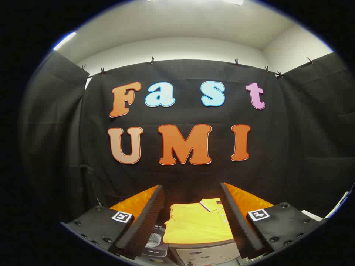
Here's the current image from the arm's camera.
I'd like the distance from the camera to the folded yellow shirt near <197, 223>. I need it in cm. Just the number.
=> 33
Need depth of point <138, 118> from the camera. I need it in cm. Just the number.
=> 89
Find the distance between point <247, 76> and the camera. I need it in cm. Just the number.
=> 89
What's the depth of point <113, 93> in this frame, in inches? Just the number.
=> 37
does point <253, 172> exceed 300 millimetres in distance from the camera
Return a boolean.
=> true
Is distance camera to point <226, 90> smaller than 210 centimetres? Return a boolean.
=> true
